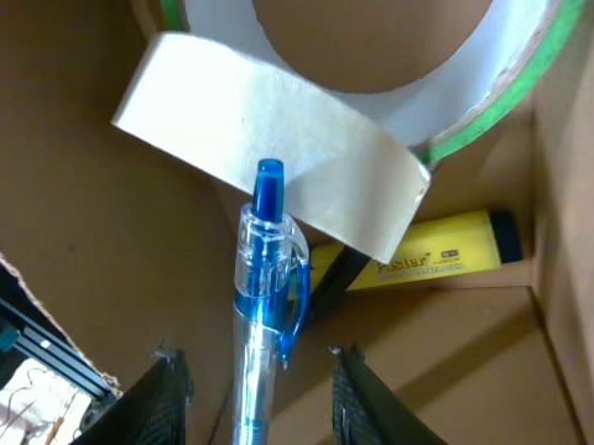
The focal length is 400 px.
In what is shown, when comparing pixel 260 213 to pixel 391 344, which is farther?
pixel 391 344

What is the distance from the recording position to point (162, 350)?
142mm

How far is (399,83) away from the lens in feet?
0.478

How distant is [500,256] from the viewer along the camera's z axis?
0.549ft

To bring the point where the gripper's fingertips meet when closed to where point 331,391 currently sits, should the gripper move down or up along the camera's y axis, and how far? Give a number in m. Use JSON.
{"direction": "down", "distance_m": 0.037}

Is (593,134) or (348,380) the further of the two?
(593,134)

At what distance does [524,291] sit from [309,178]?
140 mm

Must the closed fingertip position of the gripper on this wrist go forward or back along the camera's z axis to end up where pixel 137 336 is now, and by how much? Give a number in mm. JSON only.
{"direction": "forward", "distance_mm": 37}

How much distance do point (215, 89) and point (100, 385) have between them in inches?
12.07

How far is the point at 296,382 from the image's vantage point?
7.11 inches

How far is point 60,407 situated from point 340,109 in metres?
2.835

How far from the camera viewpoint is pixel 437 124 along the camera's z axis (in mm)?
111

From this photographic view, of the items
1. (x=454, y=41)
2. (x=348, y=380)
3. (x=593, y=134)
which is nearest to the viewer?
(x=348, y=380)

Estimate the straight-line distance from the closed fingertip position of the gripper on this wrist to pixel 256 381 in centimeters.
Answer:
0.8

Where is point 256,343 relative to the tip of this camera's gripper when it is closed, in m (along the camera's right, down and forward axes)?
(-0.001, -0.006, 0.001)

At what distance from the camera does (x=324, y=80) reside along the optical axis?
0.150m

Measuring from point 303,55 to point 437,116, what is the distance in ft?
0.186

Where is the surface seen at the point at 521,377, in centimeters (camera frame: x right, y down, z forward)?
(8.1, 5.6, 15.2)

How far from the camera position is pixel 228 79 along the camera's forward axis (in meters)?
0.088

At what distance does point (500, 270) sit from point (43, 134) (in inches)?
7.24

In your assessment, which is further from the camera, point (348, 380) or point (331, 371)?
point (331, 371)

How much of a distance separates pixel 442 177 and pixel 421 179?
0.214ft

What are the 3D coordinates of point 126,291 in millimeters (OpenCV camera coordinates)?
(-57, 23, 129)

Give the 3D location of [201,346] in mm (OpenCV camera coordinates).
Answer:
(-40, 52, 164)

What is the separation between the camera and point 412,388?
0.530 feet

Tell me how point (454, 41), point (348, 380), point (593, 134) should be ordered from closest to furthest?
point (348, 380) < point (593, 134) < point (454, 41)

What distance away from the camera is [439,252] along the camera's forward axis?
171mm
